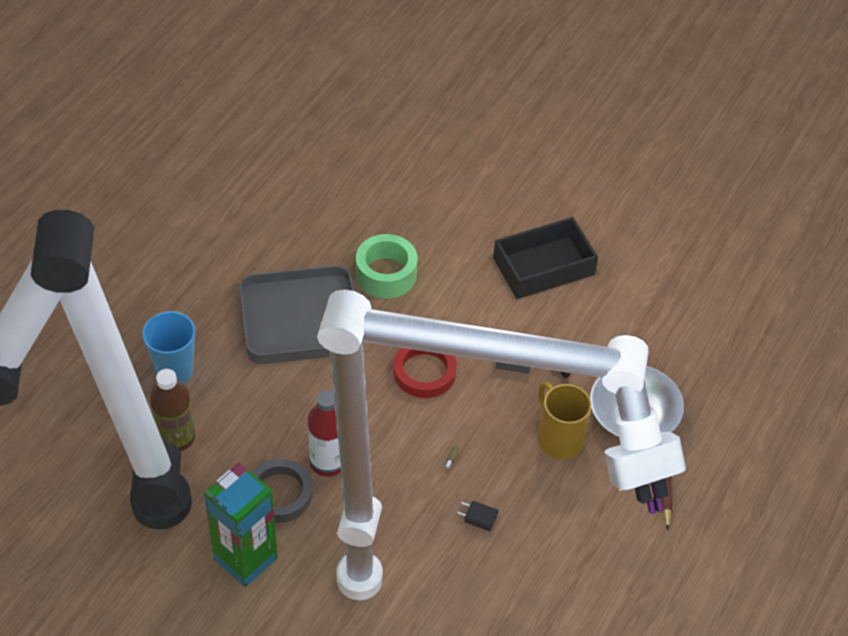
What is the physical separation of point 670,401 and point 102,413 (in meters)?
0.943

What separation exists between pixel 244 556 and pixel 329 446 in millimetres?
230

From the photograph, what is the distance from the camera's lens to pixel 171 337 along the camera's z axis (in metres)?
2.589

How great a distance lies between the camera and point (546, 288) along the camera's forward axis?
2740 mm

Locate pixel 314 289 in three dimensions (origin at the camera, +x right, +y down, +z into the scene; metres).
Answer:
(-0.192, -0.051, 2.724)

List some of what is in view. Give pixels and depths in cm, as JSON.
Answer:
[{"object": "mug", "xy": [568, 411], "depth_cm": 254.4}, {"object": "box", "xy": [241, 524], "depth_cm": 222.6}]

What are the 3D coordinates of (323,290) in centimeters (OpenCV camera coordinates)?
(-17.6, -4.9, 272.4)

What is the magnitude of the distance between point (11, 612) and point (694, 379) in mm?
1174

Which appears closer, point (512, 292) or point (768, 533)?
point (768, 533)

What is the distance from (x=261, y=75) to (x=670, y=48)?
828 mm

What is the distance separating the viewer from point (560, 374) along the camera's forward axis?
2.633m

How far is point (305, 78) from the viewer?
10.008 ft

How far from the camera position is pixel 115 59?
3.064m

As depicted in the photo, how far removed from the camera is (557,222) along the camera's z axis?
2.776 m

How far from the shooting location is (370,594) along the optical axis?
235.2 cm

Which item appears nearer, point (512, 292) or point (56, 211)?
point (56, 211)

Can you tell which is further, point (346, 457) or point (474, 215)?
point (474, 215)

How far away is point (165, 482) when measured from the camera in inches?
92.03
